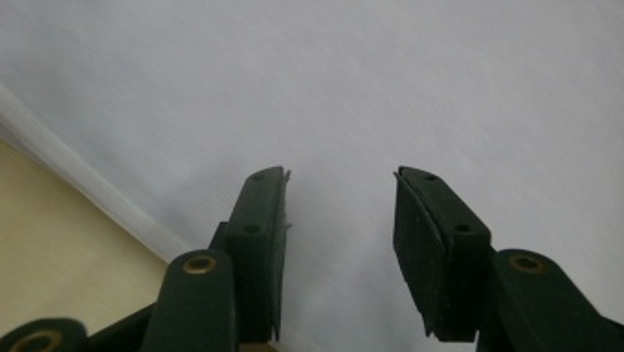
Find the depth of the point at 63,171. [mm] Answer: About 136 mm.
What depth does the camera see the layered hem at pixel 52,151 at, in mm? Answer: Maybe 137 mm.
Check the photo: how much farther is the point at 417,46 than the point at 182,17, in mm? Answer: Roughly 46 mm farther from the camera.
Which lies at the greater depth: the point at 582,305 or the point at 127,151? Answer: The point at 127,151 is farther.
